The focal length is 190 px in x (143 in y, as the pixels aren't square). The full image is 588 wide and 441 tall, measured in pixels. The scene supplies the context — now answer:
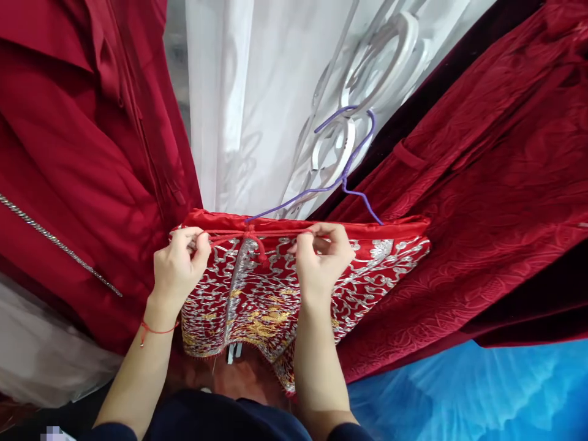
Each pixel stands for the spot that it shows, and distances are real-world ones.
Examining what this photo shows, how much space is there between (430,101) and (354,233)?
355 mm

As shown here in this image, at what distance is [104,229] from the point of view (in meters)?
0.258

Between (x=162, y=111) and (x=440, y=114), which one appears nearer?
(x=162, y=111)

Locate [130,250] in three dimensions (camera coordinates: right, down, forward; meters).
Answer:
(-0.329, 0.083, 0.322)

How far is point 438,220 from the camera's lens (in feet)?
1.246

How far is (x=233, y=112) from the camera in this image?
0.420 meters

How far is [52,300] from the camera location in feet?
0.960

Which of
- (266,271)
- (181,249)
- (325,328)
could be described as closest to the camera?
(181,249)

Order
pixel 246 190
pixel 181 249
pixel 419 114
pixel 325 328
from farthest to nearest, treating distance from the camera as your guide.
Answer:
pixel 246 190 > pixel 419 114 > pixel 325 328 > pixel 181 249

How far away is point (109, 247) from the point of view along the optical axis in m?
0.291

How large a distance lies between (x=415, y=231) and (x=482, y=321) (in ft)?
0.738

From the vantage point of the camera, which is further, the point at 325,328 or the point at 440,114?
the point at 440,114

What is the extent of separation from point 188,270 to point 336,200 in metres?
0.469

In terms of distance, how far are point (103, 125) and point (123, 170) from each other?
0.300ft

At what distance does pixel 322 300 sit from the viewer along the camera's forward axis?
9.85 inches

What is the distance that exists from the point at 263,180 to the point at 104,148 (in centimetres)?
48.7

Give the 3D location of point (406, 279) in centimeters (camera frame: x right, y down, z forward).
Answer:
(19.3, 14.2, 41.7)

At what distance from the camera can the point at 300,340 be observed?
0.277 m

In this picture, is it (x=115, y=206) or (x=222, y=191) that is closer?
(x=115, y=206)

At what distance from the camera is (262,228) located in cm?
24.8

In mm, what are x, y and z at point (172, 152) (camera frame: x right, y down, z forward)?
(-226, -172, 321)

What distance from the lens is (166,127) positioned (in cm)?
29.1

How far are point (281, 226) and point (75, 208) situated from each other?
29.9 cm
